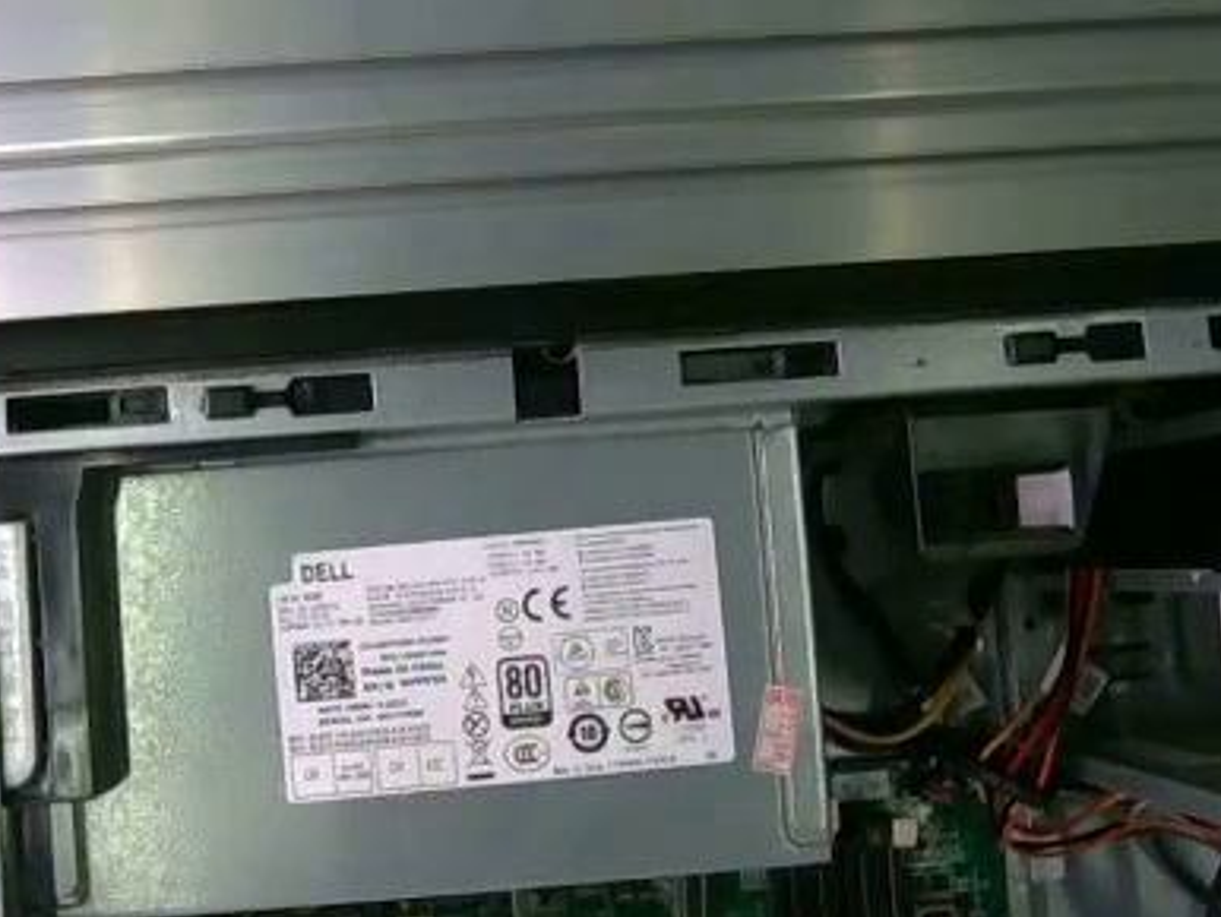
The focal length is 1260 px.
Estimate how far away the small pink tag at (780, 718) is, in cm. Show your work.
Real size: about 1.5 cm
Opposite edges: (772, 774), (785, 687)
Size in pixels = sqrt((785 - 772)^2 + (774 - 687)^2) = 88 px
Distance = focal length * real size / size in pixels = 1260 * 1.5 / 88 = 21.5 cm
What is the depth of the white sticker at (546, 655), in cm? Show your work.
Real size: about 7.7 cm
Opposite edges: (279, 681), (723, 639)
Size in pixels = sqrt((723 - 279)^2 + (681 - 639)^2) = 446 px
Distance = focal length * real size / size in pixels = 1260 * 7.7 / 446 = 21.8 cm
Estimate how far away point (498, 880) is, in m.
0.214
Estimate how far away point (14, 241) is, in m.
0.377
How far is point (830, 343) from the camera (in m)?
0.210
